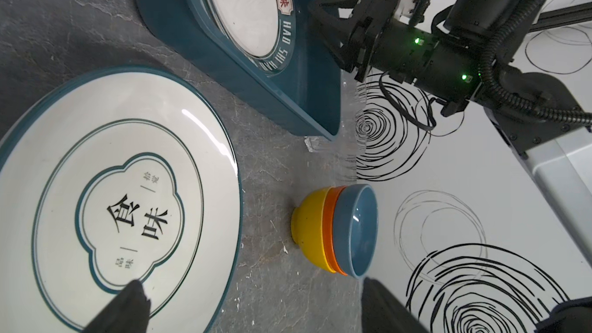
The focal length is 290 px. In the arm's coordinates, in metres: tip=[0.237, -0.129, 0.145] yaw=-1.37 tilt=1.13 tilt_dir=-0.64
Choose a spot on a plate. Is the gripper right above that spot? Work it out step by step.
Plate: at (97, 221)
Spot straight below the gripper: (52, 247)
Gap right in the picture ≈ 0.026 m
Gap up in the picture ≈ 0.011 m
Picture right, in the arm's axes = (cos(yaw), sin(yaw)) = (cos(-1.37), sin(-1.37)) = (0.199, -0.980)
Picture up, in the arm's axes = (-sin(yaw), cos(yaw)) = (0.980, 0.199)
Move = gap right × picture right + gap up × picture up = 0.026 × (0.199, -0.980) + 0.011 × (0.980, 0.199) = (0.016, -0.023) m
Goal = tip + move = (0.237, -0.129) + (0.016, -0.023) = (0.253, -0.152) m
Length of the move = √(0.016² + (-0.023)²) = 0.028 m
Lined up (within 0.02 m)? 0.028 ≥ 0.02, so no
